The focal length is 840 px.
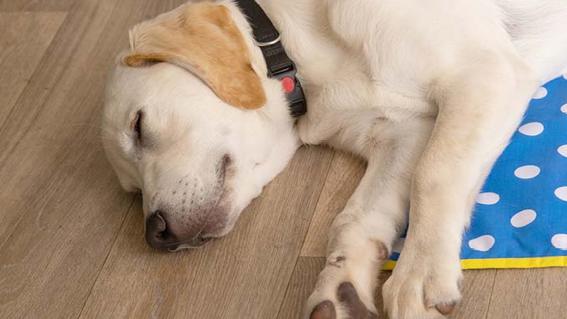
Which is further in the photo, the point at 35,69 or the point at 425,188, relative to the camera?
the point at 35,69

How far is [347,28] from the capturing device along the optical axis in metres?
2.29

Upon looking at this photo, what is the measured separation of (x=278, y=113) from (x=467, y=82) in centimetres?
55

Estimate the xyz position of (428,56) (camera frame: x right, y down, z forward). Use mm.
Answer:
(383, -273, 2225)

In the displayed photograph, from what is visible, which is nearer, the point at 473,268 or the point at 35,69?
the point at 473,268

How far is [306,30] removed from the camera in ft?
7.85

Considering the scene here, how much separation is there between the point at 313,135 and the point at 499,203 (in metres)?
0.60

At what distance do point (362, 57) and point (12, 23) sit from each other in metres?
1.79

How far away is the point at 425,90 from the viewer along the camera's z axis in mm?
2266

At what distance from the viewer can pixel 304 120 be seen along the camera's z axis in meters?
2.49

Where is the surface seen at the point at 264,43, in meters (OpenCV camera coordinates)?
(-0.05, -0.33, 2.41)

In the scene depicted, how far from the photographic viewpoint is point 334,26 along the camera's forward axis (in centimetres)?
232

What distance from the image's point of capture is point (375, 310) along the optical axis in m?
1.99

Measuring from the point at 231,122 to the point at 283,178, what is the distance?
0.28 meters

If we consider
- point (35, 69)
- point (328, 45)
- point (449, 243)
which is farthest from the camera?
point (35, 69)

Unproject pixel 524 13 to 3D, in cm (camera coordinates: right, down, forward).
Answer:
(69, -42, 242)

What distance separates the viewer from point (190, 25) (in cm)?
235

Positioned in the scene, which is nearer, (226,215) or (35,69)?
(226,215)

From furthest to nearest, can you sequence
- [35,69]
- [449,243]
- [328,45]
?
[35,69], [328,45], [449,243]

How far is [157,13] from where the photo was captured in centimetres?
330

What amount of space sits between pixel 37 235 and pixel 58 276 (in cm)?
21

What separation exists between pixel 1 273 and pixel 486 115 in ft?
4.77

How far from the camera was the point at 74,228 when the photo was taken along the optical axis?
256 centimetres
